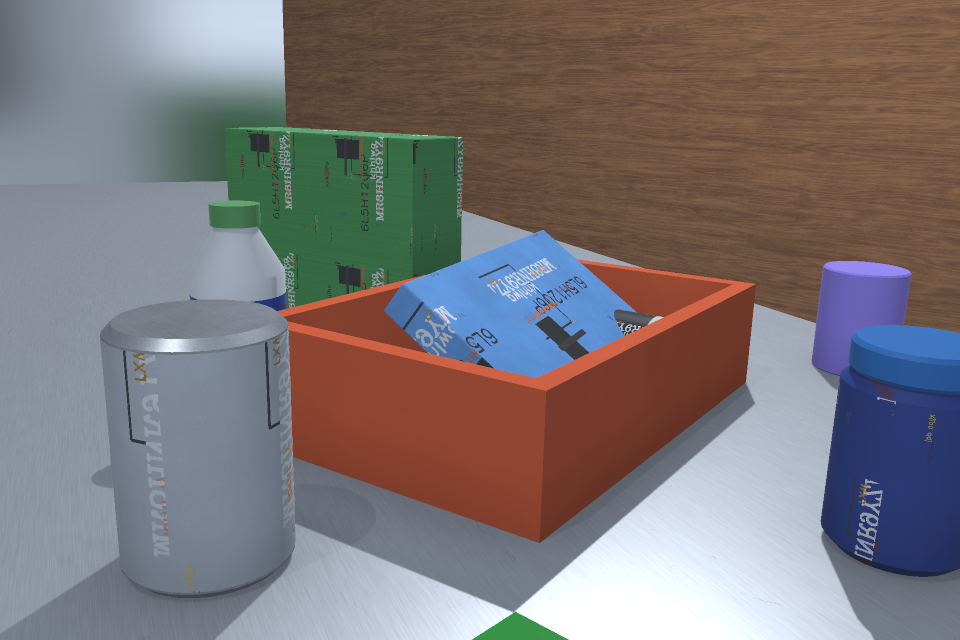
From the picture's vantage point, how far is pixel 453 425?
1.378ft

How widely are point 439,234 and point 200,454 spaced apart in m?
0.359

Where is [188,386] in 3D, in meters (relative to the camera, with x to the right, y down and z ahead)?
(-0.110, 0.025, 0.327)

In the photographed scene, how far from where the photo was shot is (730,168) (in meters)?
3.856

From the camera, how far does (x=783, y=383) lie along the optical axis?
0.644m

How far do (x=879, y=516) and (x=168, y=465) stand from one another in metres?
0.299

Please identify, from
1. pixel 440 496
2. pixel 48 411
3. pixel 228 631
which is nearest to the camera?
pixel 228 631

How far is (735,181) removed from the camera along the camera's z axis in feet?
12.636

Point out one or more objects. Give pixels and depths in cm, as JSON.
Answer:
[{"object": "cylinder", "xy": [855, 307], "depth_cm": 64.7}, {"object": "box", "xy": [350, 204], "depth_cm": 66.9}]

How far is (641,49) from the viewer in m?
4.030

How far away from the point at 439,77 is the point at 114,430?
471.7 cm

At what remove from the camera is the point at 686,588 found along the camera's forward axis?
0.369 metres

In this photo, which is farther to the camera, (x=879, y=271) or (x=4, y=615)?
(x=879, y=271)

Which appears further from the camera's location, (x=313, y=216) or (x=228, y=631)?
(x=313, y=216)

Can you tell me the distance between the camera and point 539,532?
0.403 m

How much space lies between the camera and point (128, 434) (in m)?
0.337

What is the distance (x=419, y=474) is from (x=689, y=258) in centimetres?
377.9

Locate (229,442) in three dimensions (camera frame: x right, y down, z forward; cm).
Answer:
(-9.8, 4.8, 33.8)
